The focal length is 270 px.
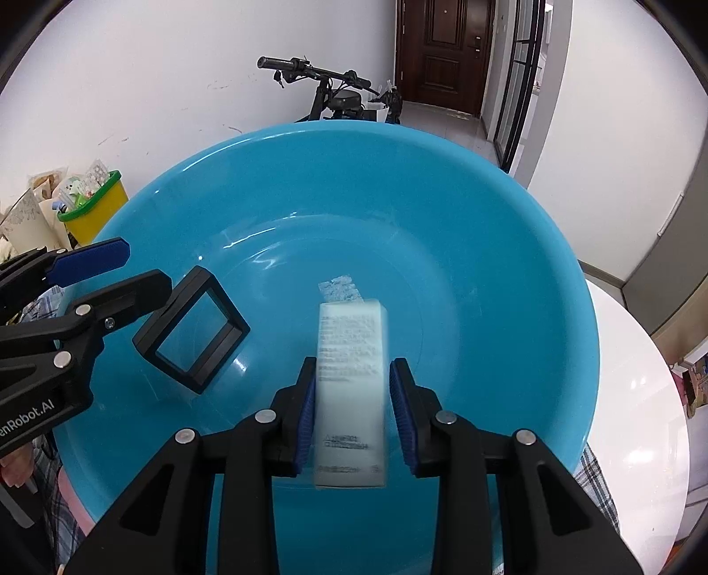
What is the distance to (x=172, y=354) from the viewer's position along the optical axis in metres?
0.183

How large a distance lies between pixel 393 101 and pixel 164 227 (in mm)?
2677

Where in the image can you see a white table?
(637, 398)

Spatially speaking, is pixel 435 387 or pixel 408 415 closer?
pixel 408 415

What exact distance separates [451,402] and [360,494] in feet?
0.254

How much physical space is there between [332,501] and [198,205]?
0.842ft

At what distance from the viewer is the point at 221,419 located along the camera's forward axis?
16.5cm

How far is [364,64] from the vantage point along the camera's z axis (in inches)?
69.39

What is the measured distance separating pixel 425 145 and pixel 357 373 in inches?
7.45

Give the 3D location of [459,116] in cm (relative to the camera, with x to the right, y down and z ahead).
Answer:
(138.0, -232.1, 275.6)

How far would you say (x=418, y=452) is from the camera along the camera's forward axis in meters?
0.066

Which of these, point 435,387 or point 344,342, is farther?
point 435,387

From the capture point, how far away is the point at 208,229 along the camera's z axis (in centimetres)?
23.2

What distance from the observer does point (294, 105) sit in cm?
117.8

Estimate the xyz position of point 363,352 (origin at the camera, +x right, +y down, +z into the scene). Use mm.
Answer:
(4, 23, 108)

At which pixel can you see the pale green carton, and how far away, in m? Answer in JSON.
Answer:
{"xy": [350, 398], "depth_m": 0.099}

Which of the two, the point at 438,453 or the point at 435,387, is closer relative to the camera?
the point at 438,453

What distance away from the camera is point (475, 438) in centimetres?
6.4

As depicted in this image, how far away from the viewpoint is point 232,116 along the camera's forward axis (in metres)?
0.830
